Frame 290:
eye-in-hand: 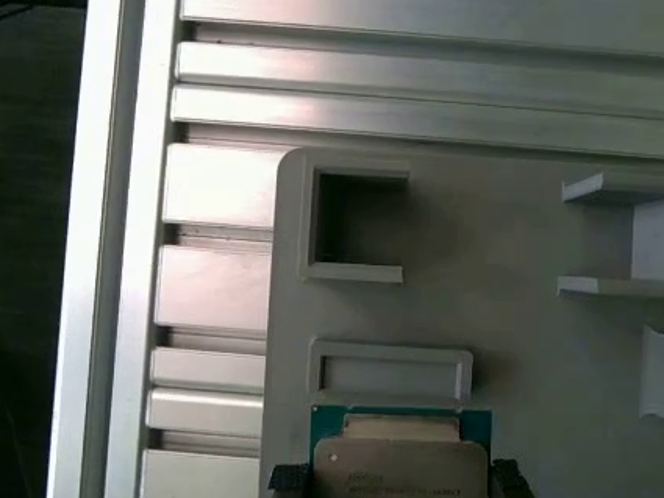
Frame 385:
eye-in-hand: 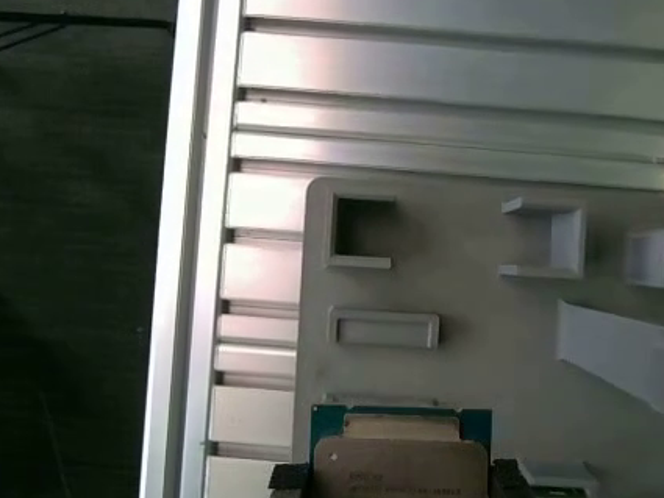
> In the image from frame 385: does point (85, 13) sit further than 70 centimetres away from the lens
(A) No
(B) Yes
B
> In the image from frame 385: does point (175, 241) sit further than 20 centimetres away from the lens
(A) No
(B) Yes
B
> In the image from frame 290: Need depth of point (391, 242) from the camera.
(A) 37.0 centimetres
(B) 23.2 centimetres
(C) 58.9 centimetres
B
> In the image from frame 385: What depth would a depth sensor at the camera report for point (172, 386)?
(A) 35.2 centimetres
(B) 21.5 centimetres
A
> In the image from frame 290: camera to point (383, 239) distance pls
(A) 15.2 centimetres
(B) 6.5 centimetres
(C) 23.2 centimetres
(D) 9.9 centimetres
C
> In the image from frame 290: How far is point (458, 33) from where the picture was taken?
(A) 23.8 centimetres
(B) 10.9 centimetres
A
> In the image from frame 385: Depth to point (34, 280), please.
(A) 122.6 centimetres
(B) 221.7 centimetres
A
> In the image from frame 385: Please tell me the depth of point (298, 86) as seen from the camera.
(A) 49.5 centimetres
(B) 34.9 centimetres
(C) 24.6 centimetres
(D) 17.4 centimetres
B
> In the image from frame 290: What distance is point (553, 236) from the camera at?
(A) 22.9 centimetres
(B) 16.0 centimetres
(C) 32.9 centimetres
A
